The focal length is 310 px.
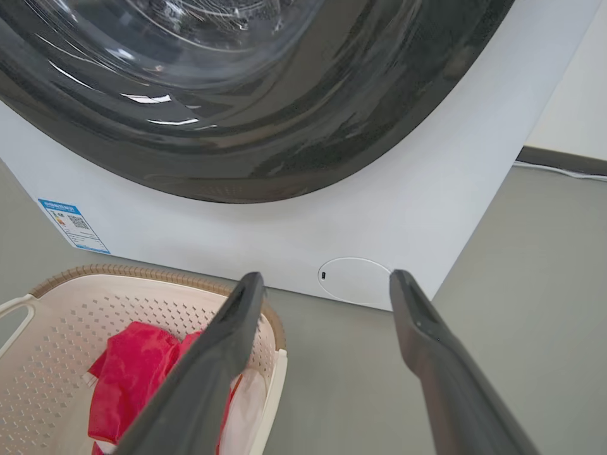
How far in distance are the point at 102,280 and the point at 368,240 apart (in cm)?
34.1

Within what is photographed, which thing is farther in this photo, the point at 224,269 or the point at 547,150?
the point at 547,150

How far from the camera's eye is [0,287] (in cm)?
53.5

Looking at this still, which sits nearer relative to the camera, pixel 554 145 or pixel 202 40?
pixel 202 40

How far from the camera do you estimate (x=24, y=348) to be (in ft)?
1.123

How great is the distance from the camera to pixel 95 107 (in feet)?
1.091

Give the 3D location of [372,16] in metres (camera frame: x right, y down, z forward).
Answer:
(0.048, -0.146, 0.223)

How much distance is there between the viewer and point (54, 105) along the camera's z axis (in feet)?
1.106

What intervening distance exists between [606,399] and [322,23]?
65.7 centimetres

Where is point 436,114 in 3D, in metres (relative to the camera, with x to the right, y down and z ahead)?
(0.117, -0.099, 0.276)

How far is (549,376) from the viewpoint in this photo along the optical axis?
1.506 feet

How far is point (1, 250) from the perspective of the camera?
596 millimetres

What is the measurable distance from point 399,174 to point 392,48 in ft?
0.419

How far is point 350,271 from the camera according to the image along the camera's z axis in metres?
0.463

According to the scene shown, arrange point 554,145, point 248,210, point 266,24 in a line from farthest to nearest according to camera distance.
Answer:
point 554,145
point 248,210
point 266,24

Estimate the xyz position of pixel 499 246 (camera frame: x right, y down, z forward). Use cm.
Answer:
(43.9, 4.2, 67.3)

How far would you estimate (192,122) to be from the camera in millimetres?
324

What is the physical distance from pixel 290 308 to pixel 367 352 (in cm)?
14.4

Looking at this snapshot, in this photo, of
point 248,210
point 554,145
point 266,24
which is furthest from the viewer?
point 554,145

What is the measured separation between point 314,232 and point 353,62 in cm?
22.1

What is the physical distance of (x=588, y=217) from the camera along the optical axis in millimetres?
770

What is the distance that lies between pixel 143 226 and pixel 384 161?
385 mm

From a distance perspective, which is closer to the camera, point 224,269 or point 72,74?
point 72,74
